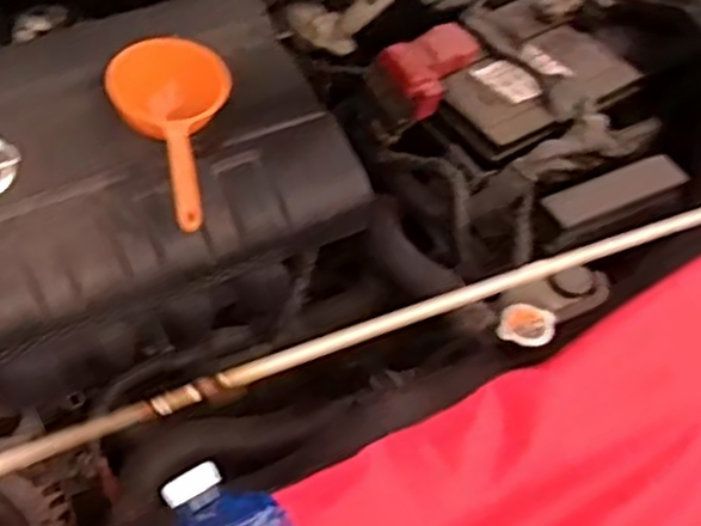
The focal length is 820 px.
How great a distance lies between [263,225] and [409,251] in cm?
18.5

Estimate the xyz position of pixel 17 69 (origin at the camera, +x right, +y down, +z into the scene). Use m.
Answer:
(-0.321, -0.189, 0.754)

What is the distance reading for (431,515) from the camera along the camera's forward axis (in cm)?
70.6

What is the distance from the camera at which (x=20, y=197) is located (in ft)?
2.243

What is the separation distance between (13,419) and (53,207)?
8.94 inches

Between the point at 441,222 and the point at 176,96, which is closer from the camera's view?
the point at 176,96

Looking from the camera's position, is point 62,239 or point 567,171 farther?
point 567,171

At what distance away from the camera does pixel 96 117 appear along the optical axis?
74.7 cm

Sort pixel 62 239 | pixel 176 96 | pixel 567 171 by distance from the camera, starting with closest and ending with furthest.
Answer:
pixel 62 239
pixel 176 96
pixel 567 171

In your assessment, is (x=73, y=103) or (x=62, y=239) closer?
(x=62, y=239)

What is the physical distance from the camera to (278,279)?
2.681 ft

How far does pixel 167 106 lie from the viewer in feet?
2.435

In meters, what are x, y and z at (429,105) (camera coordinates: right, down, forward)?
(0.072, -0.159, 0.889)

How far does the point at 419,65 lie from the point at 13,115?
41.9 cm

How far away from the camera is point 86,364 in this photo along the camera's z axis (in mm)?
725

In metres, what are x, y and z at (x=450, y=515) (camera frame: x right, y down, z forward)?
(0.076, 0.208, 0.713)

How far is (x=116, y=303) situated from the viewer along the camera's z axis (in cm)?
68.1

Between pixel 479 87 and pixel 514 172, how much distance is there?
117mm

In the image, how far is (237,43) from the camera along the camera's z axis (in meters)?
0.846

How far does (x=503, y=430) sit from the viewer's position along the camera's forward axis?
0.755m

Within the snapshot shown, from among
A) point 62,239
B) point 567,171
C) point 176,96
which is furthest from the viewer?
point 567,171

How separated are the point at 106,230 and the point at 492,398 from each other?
1.183ft

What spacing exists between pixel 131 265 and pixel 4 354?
5.33 inches
